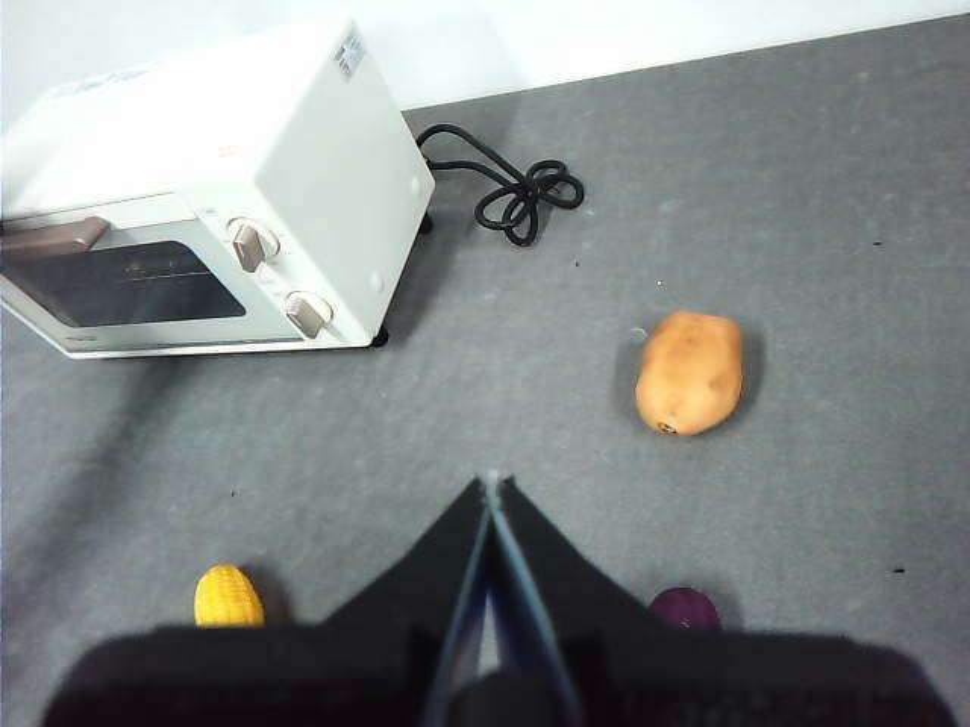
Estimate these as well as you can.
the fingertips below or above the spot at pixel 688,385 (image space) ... Below.
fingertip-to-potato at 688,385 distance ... 31 cm.
